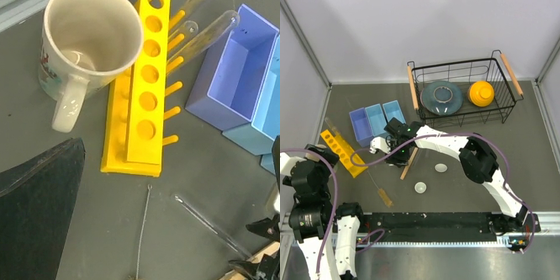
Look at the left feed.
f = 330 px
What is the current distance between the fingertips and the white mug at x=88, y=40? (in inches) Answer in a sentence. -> The Euclidean distance from the gripper fingertips to the white mug at x=88, y=40 is 11 inches.
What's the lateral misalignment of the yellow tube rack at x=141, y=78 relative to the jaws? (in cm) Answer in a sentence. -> The arm's lateral step to align the jaws with the yellow tube rack at x=141, y=78 is 4 centimetres left.
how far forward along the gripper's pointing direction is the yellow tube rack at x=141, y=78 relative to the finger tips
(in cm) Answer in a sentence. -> Only counting the approach direction, the yellow tube rack at x=141, y=78 is forward of the fingertip plane by 17 centimetres.
